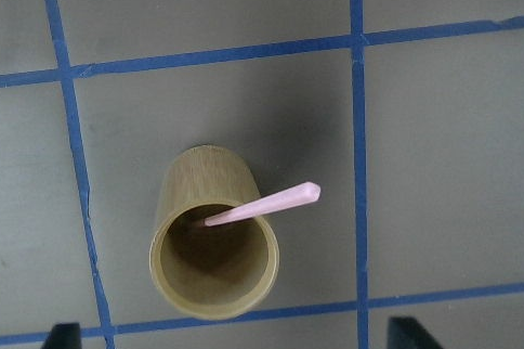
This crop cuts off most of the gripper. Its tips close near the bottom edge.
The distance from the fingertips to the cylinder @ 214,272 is 21 cm.
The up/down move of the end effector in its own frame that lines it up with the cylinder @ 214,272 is 5 cm down.
